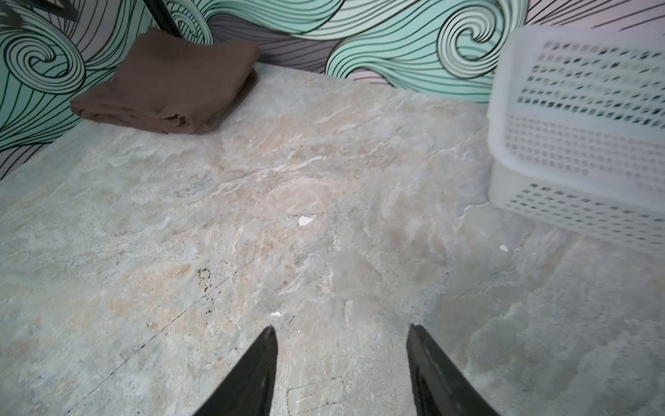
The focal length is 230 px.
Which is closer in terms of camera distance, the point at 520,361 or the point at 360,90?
the point at 520,361

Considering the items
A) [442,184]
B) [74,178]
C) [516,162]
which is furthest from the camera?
[74,178]

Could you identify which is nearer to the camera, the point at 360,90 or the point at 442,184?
the point at 442,184

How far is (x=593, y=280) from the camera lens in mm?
249

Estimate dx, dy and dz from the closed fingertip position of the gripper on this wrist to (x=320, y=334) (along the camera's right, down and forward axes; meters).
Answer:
(-0.021, 0.077, 0.152)

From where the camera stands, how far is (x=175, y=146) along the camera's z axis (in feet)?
1.394

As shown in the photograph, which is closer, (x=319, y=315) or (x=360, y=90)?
(x=319, y=315)

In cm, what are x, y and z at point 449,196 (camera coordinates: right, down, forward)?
(14.8, -1.2, 31.8)

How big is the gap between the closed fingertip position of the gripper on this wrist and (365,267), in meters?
0.187

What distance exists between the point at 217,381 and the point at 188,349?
47mm

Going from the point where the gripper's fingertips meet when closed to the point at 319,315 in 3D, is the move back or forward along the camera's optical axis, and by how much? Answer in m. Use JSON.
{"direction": "forward", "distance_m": 0.161}

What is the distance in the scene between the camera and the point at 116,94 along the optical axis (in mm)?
473

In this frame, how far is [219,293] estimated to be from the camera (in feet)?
0.909

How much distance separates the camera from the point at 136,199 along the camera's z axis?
365 millimetres

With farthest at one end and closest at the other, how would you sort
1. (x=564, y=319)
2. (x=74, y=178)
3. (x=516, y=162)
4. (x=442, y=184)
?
(x=74, y=178)
(x=442, y=184)
(x=564, y=319)
(x=516, y=162)

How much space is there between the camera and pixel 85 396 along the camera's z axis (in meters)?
0.236

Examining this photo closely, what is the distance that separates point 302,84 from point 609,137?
510 millimetres

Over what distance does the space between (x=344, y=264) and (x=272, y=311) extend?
0.095 m

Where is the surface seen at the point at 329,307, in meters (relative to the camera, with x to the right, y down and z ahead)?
(-0.012, 0.106, 0.259)

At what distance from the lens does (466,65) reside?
398 mm

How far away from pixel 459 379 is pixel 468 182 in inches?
12.22

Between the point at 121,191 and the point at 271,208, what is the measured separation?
0.260m

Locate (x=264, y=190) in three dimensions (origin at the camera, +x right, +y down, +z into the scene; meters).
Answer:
(-0.115, -0.020, 0.351)

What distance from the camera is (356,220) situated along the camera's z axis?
312 millimetres

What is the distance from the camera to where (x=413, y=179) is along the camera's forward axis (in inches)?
13.31

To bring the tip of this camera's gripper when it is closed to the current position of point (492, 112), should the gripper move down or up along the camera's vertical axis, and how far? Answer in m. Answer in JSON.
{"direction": "up", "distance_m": 0.141}

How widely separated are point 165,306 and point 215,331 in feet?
0.244
